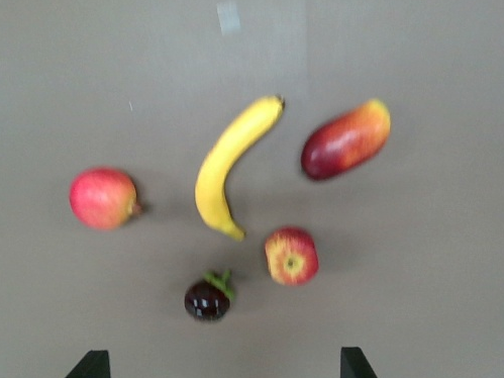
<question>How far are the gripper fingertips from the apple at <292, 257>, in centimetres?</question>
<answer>32.0</answer>
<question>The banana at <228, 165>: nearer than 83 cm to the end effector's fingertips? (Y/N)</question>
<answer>Y</answer>
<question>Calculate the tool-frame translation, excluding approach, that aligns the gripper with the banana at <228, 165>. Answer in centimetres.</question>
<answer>2.0 to the left, 8.8 up</answer>
